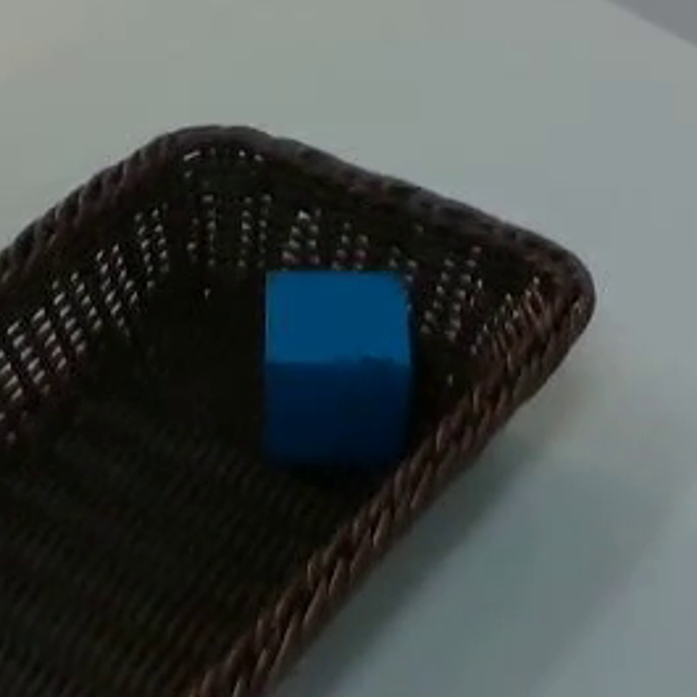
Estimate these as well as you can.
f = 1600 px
- Straight-line distance, the large blue block at <337, 359> to the basket at <432, 461> in cm? Return JSON.
- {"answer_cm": 5.8}
- What width must the gripper clear to close on the large blue block at <337, 359> in cm? Return JSON.
- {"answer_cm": 5.0}
- Tell me the distance between the camera and the basket at <432, 461>. Report lengths in cm. Return JSON.
- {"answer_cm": 50.2}
- What is the distance between the camera and the large blue block at <337, 359> in cm? Return JSON.
- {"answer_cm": 54.1}
